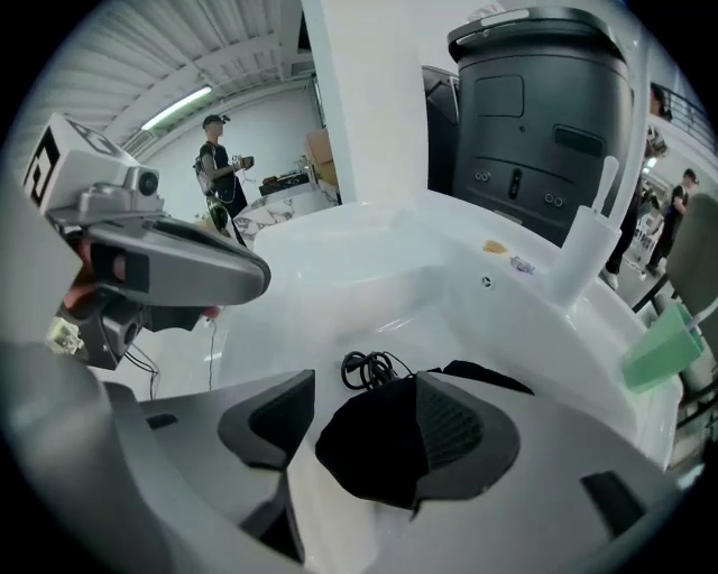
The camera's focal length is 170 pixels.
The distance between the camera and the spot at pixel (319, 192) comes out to 65 cm.
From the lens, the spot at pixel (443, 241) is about 30 cm away.
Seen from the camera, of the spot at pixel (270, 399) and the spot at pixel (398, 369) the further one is the spot at pixel (398, 369).
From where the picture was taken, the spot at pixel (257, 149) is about 213 cm away.
